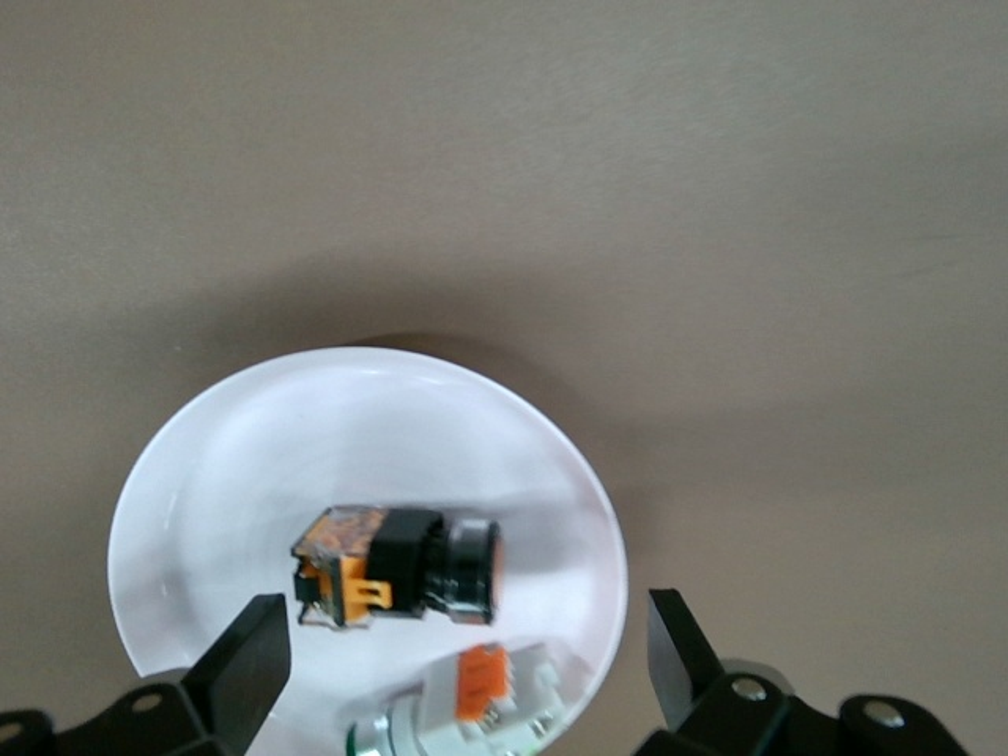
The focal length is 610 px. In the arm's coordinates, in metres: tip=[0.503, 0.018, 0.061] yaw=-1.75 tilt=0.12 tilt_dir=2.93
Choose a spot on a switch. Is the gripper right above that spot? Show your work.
Switch: pixel (396, 563)
Where the gripper would land: (473, 535)
Error right in the picture ~ -0.025 m
Error up in the picture ~ -0.007 m
Picture right, in the arm's axes = (cos(yaw), sin(yaw)) = (cos(-1.75), sin(-1.75)) = (-0.178, -0.984)
Picture up, in the arm's axes = (-sin(yaw), cos(yaw)) = (0.984, -0.178)
Move = error right * picture right + error up * picture up = -0.025 * (-0.178, -0.984) + (-0.007) * (0.984, -0.178) = (-0.002, 0.026) m
Target = tip + move = (0.503, 0.018) + (-0.002, 0.026) = (0.501, 0.044) m
Distance to move = sqrt((-0.002)**2 + 0.026**2) = 0.026 m
Lined up (within 0.02 m)? 0.026 >= 0.02, so no
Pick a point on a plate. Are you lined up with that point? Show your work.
Plate: pixel (205, 487)
Where the gripper would land: (473, 535)
Error right in the picture ~ -0.100 m
Error up in the picture ~ 0.006 m
Picture right, in the arm's axes = (cos(yaw), sin(yaw)) = (cos(-1.75), sin(-1.75)) = (-0.178, -0.984)
Picture up, in the arm's axes = (-sin(yaw), cos(yaw)) = (0.984, -0.178)
Move = error right * picture right + error up * picture up = -0.100 * (-0.178, -0.984) + 0.006 * (0.984, -0.178) = (0.024, 0.097) m
Target = tip + move = (0.503, 0.018) + (0.024, 0.097) = (0.527, 0.115) m
Distance to move = sqrt(0.024**2 + 0.097**2) = 0.100 m
Lined up (within 0.02 m)? 0.100 >= 0.02, so no
